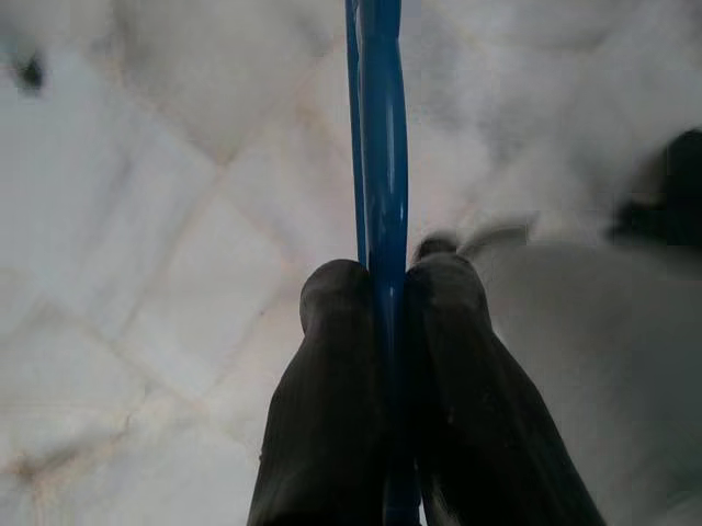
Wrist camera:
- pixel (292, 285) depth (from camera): 594 millimeters.
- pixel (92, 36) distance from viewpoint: 546 millimeters.
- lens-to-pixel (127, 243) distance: 591 millimeters.
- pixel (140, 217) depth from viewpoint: 585 millimeters.
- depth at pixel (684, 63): 543 millimeters.
